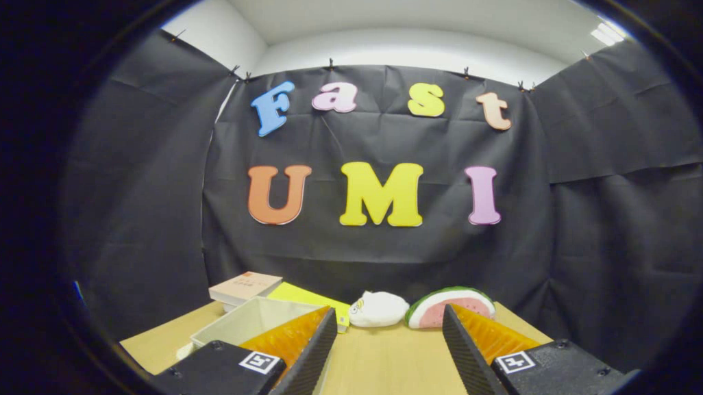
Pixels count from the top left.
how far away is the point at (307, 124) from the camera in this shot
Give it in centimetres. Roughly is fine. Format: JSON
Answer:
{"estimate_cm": 103}
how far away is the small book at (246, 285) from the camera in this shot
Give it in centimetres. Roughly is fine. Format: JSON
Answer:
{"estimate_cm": 62}
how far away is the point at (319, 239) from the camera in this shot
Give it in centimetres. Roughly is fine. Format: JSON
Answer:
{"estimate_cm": 92}
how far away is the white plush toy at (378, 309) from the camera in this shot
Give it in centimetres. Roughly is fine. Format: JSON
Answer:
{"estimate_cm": 57}
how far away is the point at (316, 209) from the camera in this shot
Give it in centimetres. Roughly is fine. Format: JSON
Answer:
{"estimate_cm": 94}
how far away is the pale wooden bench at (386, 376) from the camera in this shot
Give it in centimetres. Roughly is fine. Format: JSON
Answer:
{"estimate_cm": 31}
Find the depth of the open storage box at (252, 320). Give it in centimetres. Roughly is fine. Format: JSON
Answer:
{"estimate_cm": 42}
